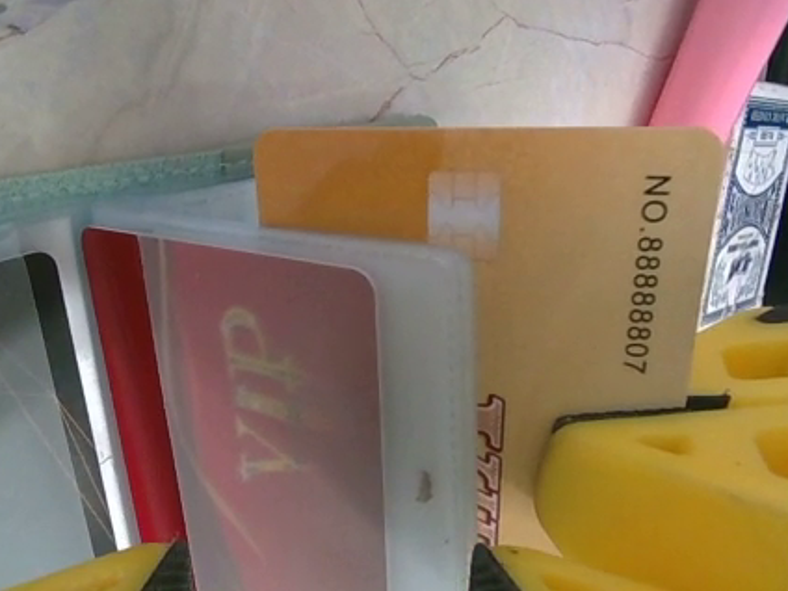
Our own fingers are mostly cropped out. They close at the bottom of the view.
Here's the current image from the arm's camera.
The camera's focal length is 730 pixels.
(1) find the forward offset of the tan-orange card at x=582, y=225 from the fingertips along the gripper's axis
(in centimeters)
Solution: About 1.3 centimeters.
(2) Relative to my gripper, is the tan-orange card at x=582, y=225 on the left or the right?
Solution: Right.
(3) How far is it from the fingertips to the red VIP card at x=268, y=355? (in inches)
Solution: About 1.2 inches.
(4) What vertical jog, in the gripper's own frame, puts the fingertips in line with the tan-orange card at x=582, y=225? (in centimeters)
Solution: Up by 4.3 centimeters.
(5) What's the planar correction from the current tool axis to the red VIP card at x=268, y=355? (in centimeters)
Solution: Left by 0.8 centimeters; up by 2.4 centimeters.
